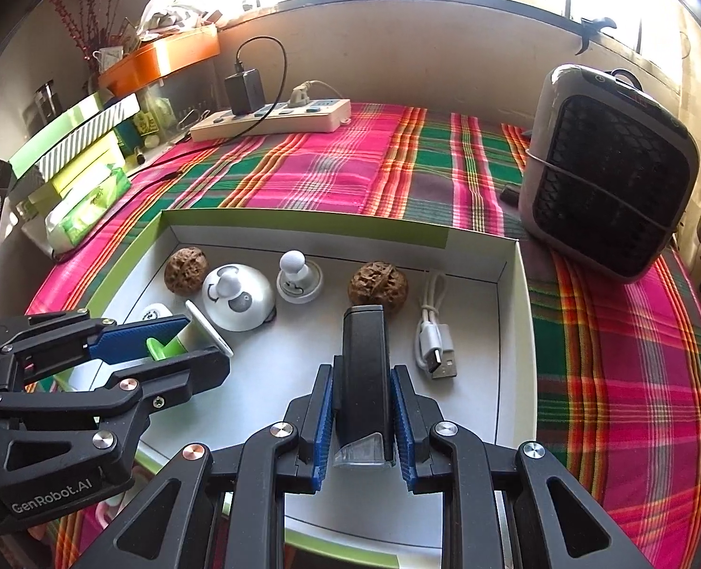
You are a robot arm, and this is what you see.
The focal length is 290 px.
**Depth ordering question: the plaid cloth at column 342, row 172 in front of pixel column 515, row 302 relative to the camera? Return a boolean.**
False

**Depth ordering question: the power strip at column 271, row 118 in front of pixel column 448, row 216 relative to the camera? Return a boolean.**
False

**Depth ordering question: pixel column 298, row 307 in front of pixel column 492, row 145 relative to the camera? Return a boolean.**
True

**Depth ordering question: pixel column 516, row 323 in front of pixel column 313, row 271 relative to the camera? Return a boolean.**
True

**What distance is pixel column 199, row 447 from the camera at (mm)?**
Approx. 65 millimeters.

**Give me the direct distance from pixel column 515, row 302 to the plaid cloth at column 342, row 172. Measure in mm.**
Approx. 184 millimeters.

